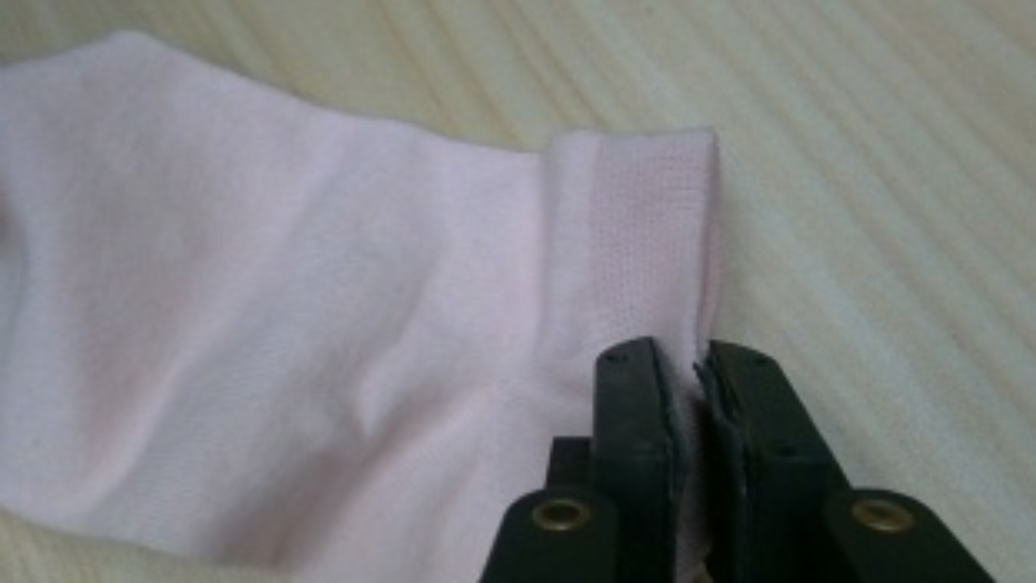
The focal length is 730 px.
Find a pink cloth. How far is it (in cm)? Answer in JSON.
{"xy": [274, 301], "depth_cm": 9.9}
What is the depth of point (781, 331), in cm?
11.8
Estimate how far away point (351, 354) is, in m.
0.096
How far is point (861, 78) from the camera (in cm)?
12.9
